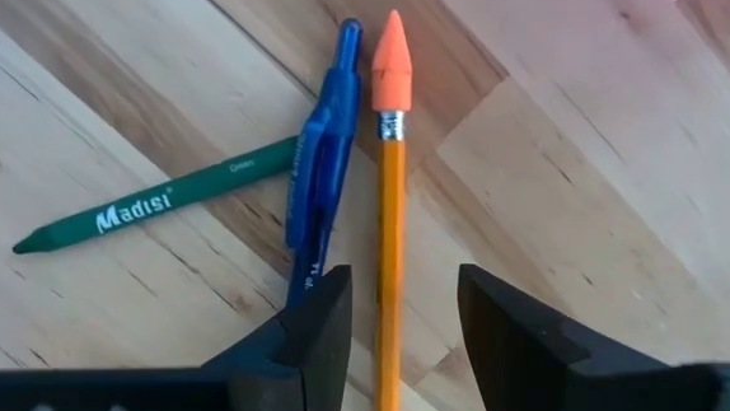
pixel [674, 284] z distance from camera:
13 cm
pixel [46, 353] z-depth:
13 cm
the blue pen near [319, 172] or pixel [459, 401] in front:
the blue pen near [319, 172]
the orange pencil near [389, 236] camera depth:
12 cm
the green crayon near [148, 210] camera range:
12 cm
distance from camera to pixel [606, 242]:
12 cm
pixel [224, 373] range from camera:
4 cm
